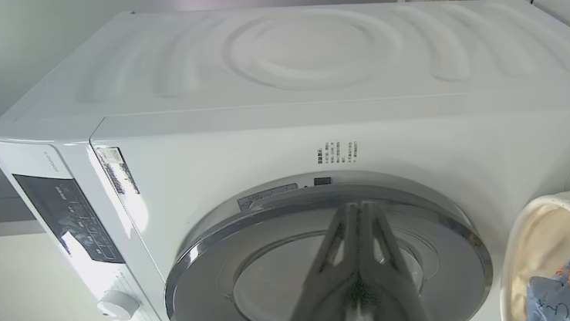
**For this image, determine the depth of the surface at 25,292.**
1.764 meters

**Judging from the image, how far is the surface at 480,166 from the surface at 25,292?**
1.940 meters

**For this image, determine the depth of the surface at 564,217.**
0.449 meters

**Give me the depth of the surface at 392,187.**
0.441 meters

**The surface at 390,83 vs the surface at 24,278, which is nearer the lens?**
the surface at 390,83

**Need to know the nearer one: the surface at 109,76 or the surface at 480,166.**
the surface at 480,166

